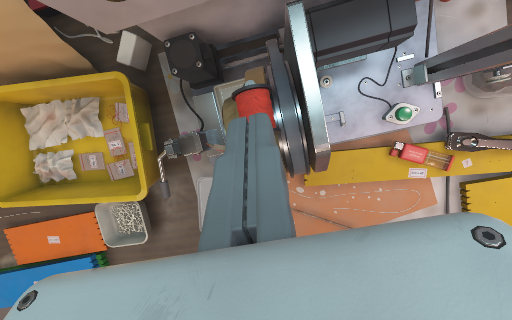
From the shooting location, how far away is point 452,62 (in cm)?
25.6

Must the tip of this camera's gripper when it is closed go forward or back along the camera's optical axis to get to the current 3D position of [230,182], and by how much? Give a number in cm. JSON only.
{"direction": "back", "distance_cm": 6.0}

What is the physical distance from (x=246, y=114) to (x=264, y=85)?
0.87 inches

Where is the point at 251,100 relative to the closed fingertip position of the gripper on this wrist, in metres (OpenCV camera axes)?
(-0.001, -0.011, 0.006)

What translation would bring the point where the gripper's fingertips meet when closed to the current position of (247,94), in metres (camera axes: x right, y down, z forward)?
(-0.003, -0.015, 0.007)

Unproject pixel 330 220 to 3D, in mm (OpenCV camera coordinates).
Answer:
(121, 98, 373)

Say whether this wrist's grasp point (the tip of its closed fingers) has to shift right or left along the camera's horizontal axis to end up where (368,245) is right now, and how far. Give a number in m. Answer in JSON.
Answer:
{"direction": "right", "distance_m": 0.023}

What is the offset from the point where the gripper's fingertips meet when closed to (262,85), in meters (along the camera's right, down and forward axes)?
(0.006, -0.021, 0.006)

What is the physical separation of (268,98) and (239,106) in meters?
0.020

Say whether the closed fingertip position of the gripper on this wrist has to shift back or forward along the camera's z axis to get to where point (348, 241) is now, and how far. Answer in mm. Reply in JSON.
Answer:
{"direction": "back", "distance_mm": 99}

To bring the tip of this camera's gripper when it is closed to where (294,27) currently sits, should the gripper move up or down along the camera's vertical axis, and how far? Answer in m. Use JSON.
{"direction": "up", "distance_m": 0.059}

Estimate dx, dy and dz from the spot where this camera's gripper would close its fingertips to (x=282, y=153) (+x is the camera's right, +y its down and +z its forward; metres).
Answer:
(0.024, 0.022, 0.049)

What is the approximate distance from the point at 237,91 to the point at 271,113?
2.7 cm

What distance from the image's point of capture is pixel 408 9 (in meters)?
0.224

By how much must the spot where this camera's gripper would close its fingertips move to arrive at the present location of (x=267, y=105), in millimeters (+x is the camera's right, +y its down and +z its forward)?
(10, -9, 9)

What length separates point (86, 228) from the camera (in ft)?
1.365

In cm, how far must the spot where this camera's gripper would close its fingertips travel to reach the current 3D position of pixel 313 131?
4.5

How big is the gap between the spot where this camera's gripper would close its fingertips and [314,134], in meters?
0.046

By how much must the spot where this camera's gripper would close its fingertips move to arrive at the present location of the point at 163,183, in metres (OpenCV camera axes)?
(-0.092, 0.051, 0.090)

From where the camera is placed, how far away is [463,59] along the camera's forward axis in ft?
0.790
